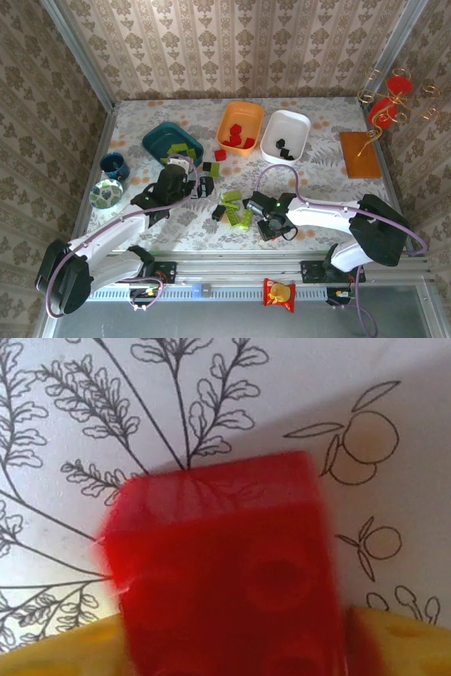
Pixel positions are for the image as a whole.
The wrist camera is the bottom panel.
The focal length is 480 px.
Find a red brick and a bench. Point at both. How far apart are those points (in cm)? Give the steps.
Red brick: pixel (217, 561), depth ≈ 6.7 cm
Bench: pixel (438, 340), depth ≈ 7.3 cm
Gap across the image ≈ 4.6 cm
Depth gap = 7.3 − 6.7 = 0.6 cm
Total distance = √(gap across the image² + depth gap²) = √(4.6² + 0.6²) = 4.6 cm
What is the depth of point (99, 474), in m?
0.080
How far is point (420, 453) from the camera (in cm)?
7.9
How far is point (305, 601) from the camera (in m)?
0.070
